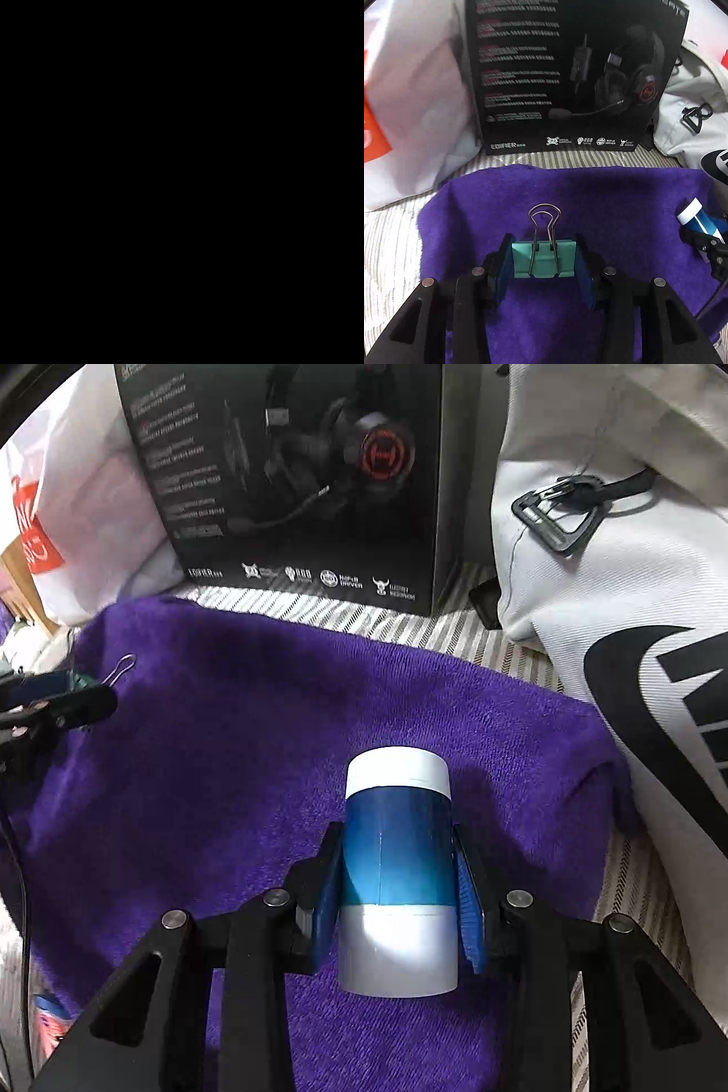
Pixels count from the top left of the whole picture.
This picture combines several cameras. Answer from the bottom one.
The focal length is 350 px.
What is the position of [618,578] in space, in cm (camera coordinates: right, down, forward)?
(8.0, -5.0, 8.1)

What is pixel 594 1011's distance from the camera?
4.1 cm

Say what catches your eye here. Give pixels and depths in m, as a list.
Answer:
- grey Nike bag (671, 643): 0.066 m

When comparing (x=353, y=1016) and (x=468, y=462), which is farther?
(x=468, y=462)

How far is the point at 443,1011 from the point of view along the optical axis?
0.09 meters

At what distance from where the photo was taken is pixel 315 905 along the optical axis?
0.07m

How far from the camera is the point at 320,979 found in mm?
102

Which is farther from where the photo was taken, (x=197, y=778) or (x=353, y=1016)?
(x=197, y=778)

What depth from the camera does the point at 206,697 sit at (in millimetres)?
174

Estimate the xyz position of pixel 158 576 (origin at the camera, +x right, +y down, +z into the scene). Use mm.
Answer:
(-178, -130, 236)

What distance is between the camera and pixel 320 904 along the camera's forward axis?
0.07 m

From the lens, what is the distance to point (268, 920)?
6.5cm

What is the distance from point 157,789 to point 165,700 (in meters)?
0.06

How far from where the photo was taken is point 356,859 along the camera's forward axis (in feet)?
0.29

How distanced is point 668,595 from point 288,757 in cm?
15.7

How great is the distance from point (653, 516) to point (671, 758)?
81 mm

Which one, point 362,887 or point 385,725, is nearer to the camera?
point 362,887

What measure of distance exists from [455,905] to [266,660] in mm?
134
